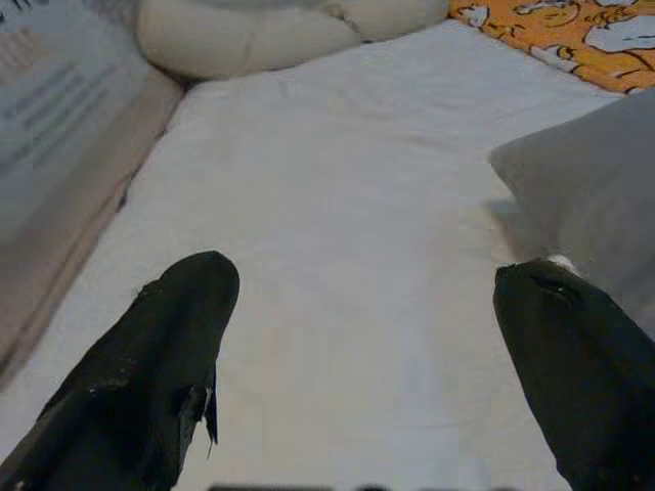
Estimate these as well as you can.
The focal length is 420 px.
range to pixel (182, 95)	1016 mm.
est. distance pixel (303, 82) to pixel (538, 223)	681 mm.
camera depth of pixel (538, 223)	337 mm.
nearer of pixel (42, 32) and pixel (303, 82)	Pixel (42, 32).
larger camera distance pixel (583, 400) or pixel (336, 186)	Pixel (336, 186).
pixel (323, 168) camera depth	600 mm.
